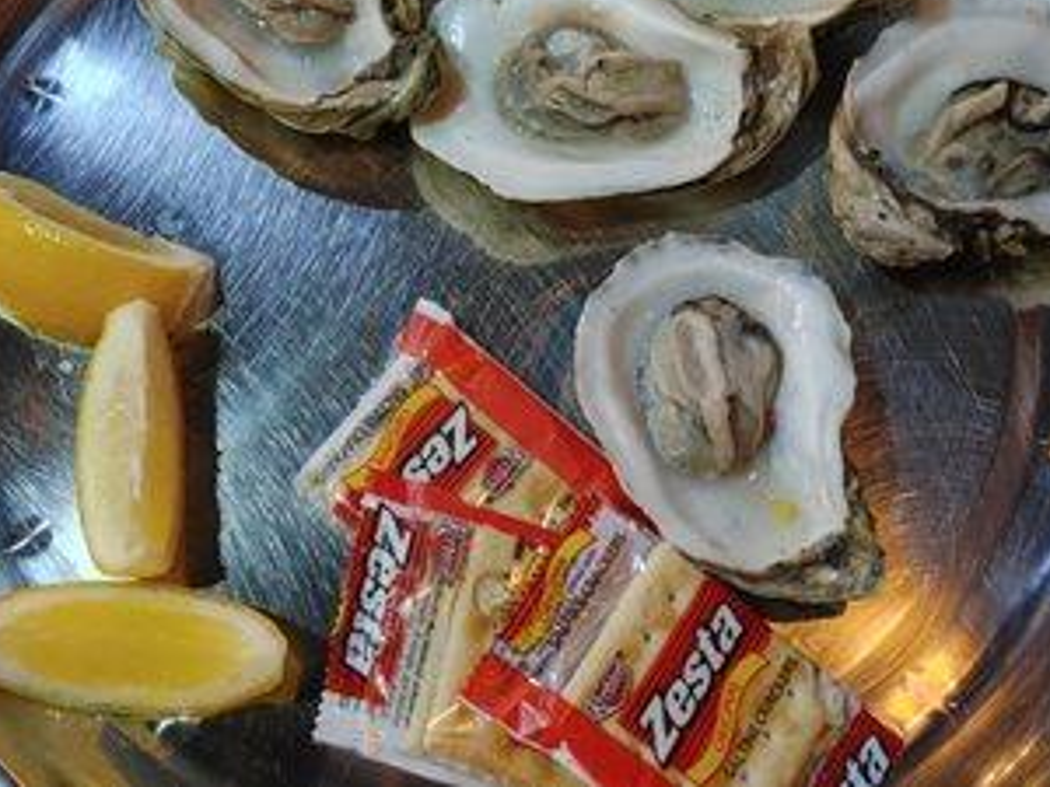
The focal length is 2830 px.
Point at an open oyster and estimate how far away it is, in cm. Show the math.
Position in the image: (600, 85)
Edge pixels: (446, 71), (803, 99)
Size in pixels = √((803 - 446)² + (99 - 71)²) = 358 px
True size ≈ 9.0 cm
Distance from the camera = focal length × true size / size in pixels = 2830 × 9.0 / 358 = 71.1 cm
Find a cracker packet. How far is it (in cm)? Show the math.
Position in the image: (460, 435)
Edge pixels: (348, 414), (614, 473)
Size in pixels = √((614 - 348)² + (473 - 414)²) = 272 px
True size ≈ 6.7 cm
Distance from the camera = focal length × true size / size in pixels = 2830 × 6.7 / 272 = 69.7 cm
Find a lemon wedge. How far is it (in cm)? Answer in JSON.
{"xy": [124, 648], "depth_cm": 66.9}
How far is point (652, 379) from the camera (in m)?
0.69
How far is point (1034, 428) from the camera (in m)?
0.69
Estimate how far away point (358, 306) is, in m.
0.72
